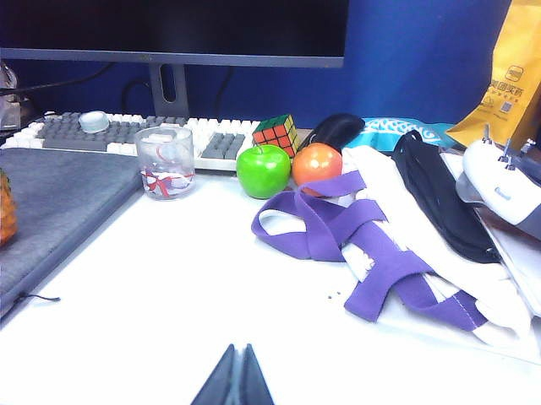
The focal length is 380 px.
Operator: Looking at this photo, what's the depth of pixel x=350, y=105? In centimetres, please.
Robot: 73.2
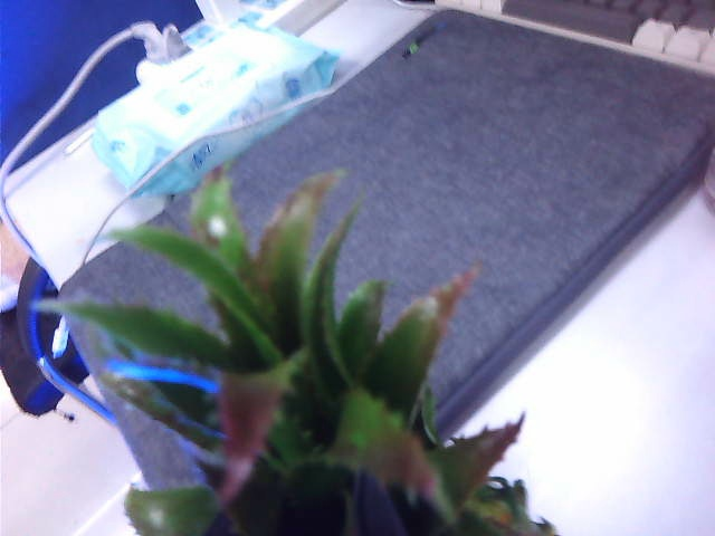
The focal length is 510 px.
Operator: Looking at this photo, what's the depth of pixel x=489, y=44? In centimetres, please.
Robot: 40.9
